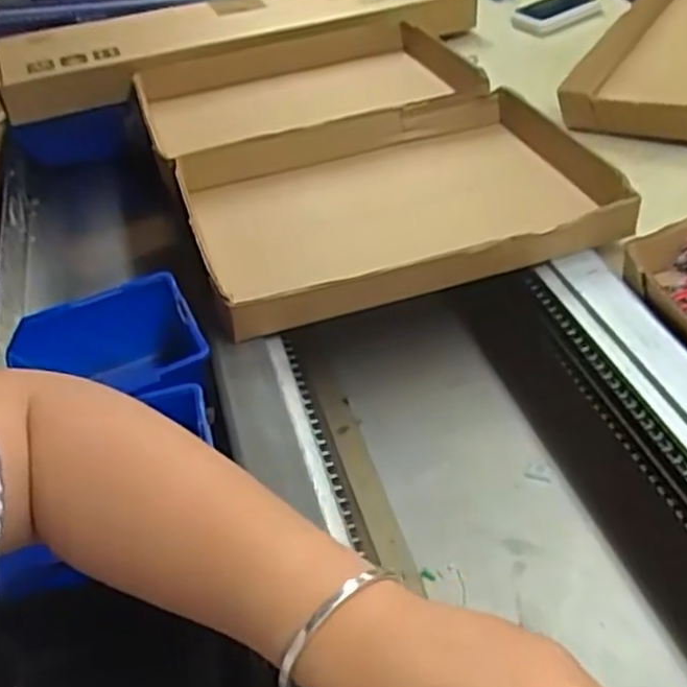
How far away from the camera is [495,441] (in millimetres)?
591

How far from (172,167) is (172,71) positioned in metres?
0.275

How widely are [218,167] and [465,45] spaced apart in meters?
0.456

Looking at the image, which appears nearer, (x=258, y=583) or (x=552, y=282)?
(x=258, y=583)

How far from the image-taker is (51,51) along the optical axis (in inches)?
34.50

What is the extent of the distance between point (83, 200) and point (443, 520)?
61.4cm

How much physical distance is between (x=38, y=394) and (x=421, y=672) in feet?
0.683

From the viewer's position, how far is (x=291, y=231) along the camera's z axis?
0.699 metres

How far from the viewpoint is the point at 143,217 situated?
966 mm

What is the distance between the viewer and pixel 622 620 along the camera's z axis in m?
0.462

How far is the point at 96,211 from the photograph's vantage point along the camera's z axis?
928 millimetres

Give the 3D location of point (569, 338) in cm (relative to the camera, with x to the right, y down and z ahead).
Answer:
(15.4, -0.3, 51.8)

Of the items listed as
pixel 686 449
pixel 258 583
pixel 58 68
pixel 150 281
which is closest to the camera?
pixel 258 583

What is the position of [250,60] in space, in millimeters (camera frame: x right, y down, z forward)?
(-107, -324, 906)

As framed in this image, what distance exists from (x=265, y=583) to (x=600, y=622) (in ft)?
0.896

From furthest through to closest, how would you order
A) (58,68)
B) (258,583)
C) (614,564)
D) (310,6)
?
(310,6)
(58,68)
(614,564)
(258,583)

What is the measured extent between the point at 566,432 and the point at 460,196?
0.227 metres

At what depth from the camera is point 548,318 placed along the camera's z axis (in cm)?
53.8

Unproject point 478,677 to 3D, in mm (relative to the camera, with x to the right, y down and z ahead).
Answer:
(42, 104, 230)

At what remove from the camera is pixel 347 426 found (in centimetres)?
61.7

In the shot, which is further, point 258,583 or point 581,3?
point 581,3

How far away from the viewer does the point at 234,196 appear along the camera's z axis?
2.270 feet

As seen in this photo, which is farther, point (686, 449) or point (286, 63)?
point (286, 63)
